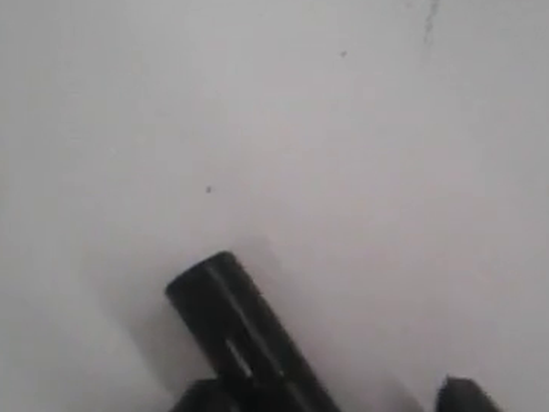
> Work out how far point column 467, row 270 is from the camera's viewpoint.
Around 142mm.
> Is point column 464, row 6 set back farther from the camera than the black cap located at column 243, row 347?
Yes
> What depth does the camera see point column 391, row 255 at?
Somewhere near 144mm.
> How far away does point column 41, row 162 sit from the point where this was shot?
About 147mm.
